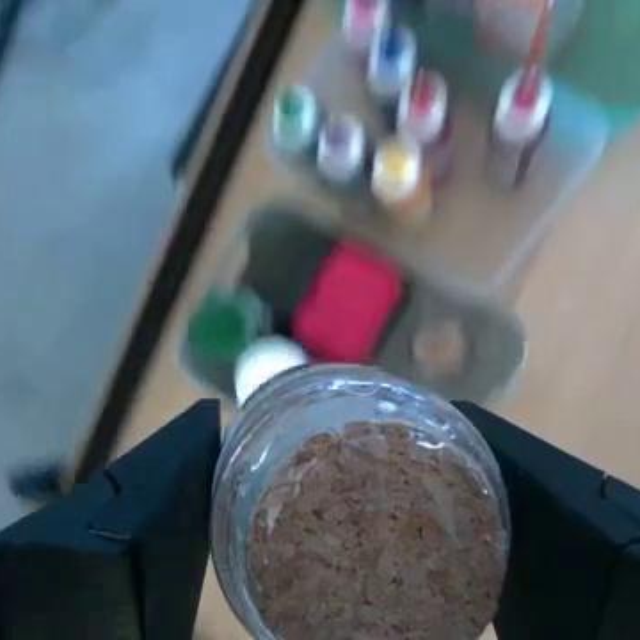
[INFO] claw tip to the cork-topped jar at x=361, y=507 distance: 0.042 meters
